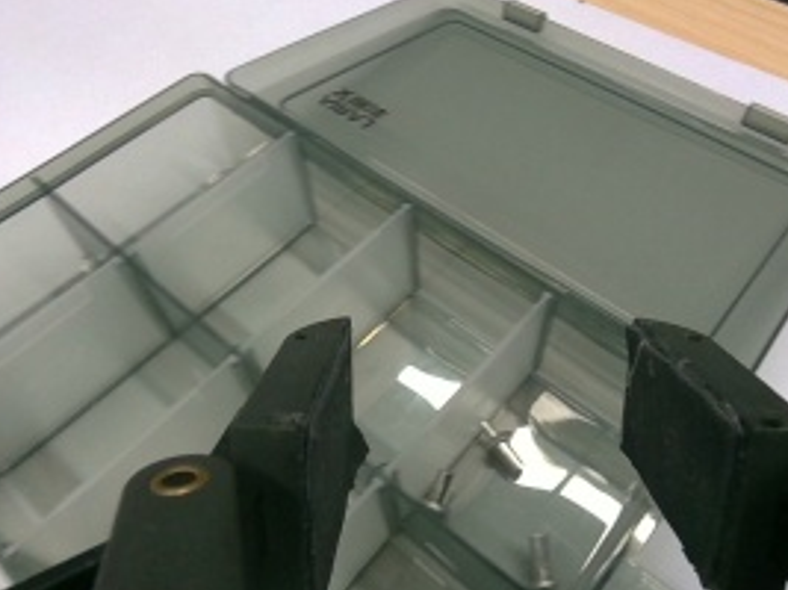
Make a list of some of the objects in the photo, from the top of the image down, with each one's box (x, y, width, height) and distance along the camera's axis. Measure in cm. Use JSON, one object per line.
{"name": "small metal screw", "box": [478, 422, 47, 59], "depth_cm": 18.4}
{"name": "small metal screw", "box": [422, 469, 33, 44], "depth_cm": 17.6}
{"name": "small metal screw", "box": [528, 534, 27, 56], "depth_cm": 17.0}

